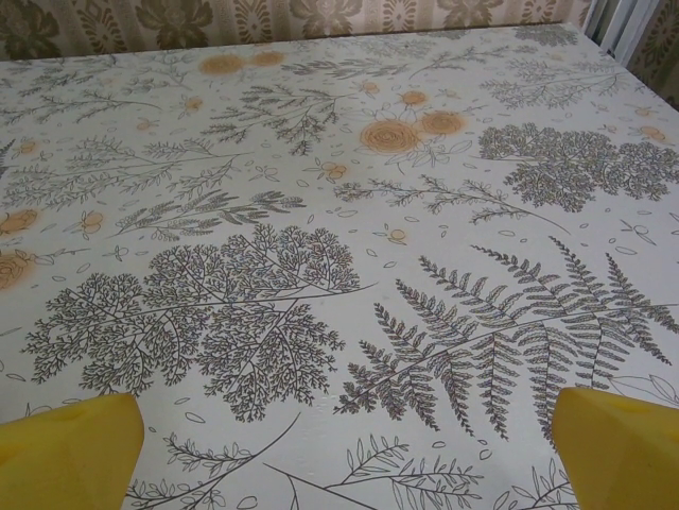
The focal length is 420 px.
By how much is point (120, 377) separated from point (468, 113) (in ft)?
0.91

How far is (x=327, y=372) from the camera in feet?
0.57

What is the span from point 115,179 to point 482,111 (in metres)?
0.26

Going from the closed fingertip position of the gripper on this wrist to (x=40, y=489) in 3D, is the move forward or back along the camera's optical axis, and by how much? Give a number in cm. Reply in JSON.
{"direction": "back", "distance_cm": 2.9}

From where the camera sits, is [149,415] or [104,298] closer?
[149,415]

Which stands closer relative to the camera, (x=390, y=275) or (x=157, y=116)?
(x=390, y=275)

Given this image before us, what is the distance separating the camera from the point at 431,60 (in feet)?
1.19

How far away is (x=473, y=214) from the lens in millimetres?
234

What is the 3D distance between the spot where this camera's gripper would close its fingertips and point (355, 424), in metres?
0.07

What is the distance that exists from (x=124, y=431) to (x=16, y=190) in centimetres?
24.6

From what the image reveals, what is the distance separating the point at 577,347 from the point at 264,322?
0.14m

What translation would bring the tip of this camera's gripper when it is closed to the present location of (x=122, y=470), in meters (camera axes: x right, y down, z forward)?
(-0.048, 0.010, -0.007)

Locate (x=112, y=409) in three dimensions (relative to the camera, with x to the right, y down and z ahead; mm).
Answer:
(-47, 32, 84)

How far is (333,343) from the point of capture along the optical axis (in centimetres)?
18.3

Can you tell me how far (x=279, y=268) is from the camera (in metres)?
0.21

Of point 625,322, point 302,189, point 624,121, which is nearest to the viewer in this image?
point 625,322

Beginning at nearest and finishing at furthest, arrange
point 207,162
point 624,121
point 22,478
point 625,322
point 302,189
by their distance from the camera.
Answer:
1. point 22,478
2. point 625,322
3. point 302,189
4. point 207,162
5. point 624,121

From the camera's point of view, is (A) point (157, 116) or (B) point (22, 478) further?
(A) point (157, 116)

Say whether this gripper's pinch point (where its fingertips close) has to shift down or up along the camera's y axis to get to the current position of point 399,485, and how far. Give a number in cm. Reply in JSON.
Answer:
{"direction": "down", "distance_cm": 4.6}

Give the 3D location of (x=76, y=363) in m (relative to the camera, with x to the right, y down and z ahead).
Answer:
(-0.116, 0.048, 0.179)

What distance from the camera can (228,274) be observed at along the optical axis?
8.26 inches

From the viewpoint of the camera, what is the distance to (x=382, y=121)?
29.9cm

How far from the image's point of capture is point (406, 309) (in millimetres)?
194

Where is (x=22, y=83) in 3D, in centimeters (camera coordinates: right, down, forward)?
(-27.4, -14.6, 35.1)

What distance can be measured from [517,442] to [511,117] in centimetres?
23.1

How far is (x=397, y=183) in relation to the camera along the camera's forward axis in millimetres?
254

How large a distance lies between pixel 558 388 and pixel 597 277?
68 mm
